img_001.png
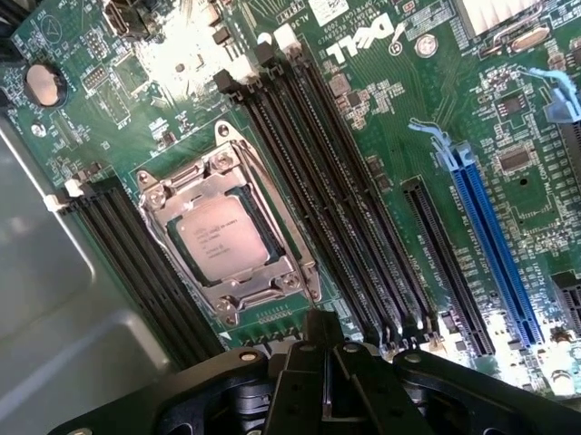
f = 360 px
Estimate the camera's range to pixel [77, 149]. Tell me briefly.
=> Approximately 19.8 centimetres.
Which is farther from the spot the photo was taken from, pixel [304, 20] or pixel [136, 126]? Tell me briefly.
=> Pixel [136, 126].
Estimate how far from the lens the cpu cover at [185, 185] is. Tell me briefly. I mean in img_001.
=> 17.9 centimetres or so.
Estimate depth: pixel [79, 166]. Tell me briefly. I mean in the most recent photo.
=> 20.1 centimetres or so.
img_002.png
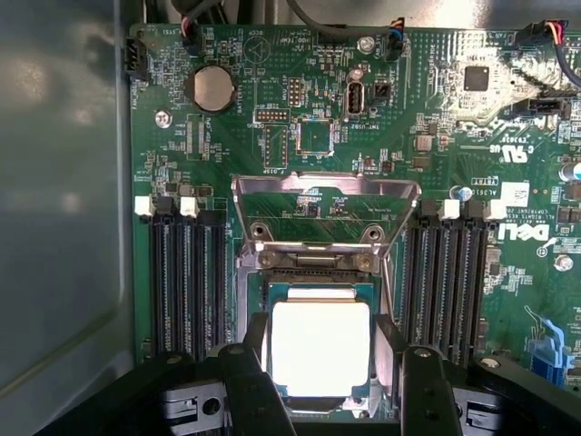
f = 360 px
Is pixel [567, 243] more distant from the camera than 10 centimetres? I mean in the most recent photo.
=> yes
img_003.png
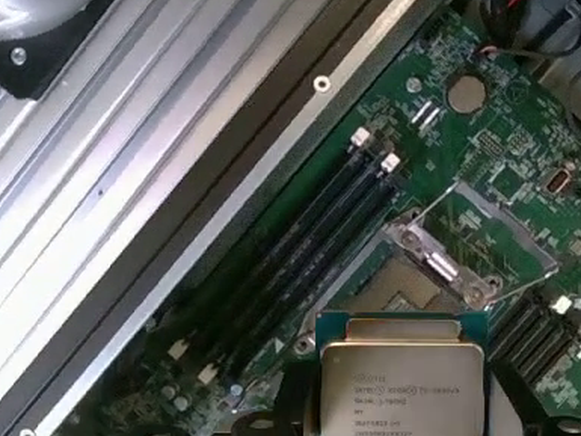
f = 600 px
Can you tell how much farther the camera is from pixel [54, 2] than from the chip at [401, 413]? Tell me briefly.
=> 19.7 centimetres.
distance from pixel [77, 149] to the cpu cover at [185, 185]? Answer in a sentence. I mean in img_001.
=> They're about 7.3 centimetres apart.
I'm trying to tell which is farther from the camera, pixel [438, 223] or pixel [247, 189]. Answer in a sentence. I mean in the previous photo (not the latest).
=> Pixel [438, 223] is further.
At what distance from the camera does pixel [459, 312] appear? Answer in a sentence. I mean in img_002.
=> The camera is 17.2 centimetres from pixel [459, 312].
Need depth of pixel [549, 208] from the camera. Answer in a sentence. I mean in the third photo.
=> It's roughly 30.4 centimetres from the lens.
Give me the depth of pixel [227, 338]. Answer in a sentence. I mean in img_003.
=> I'd estimate 33.1 centimetres.
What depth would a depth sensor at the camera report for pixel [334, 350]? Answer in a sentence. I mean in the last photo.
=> Pixel [334, 350] sits about 13.8 centimetres away.
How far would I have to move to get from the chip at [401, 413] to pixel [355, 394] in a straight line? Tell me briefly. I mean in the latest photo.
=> About 1.1 centimetres.
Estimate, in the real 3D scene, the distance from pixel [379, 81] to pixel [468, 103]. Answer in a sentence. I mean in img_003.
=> It comes to 4.8 centimetres.
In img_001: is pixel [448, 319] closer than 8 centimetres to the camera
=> no
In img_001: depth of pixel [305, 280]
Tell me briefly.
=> 18.3 centimetres or so.
